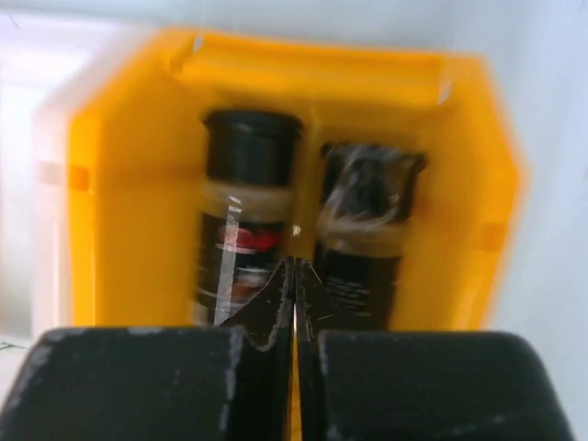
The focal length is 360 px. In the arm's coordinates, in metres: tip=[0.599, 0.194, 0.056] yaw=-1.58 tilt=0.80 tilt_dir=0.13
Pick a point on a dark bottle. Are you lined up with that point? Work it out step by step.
Dark bottle: pixel (245, 193)
Going straight down, the gripper lands at: (302, 254)
Error right in the image ≈ -0.019 m
Error up in the image ≈ 0.029 m
Image right, in the arm's axes = (cos(yaw), sin(yaw)) = (cos(-1.58), sin(-1.58)) = (-0.009, -1.000)
Image up, in the arm's axes = (-sin(yaw), cos(yaw)) = (1.000, -0.009)
Move = error right × image right + error up × image up = -0.019 × (-0.009, -1.000) + 0.029 × (1.000, -0.009) = (0.029, 0.019) m
Goal = tip + move = (0.599, 0.194) + (0.029, 0.019) = (0.628, 0.213) m
Distance to move = √(0.029² + 0.019²) = 0.035 m
Lined up (within 0.02 m)? 0.035 ≥ 0.02, so no
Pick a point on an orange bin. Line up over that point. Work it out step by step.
Orange bin: pixel (138, 141)
Going straight down, the gripper lands at: (302, 254)
Error right in the image ≈ -0.052 m
Error up in the image ≈ 0.048 m
Image right, in the arm's axes = (cos(yaw), sin(yaw)) = (cos(-1.58), sin(-1.58)) = (-0.009, -1.000)
Image up, in the arm's axes = (-sin(yaw), cos(yaw)) = (1.000, -0.009)
Move = error right × image right + error up × image up = -0.052 × (-0.009, -1.000) + 0.048 × (1.000, -0.009) = (0.048, 0.052) m
Goal = tip + move = (0.599, 0.194) + (0.048, 0.052) = (0.647, 0.246) m
Distance to move = √(0.048² + 0.052²) = 0.071 m
Already lined up (within 0.02 m)? 0.071 ≥ 0.02, so no
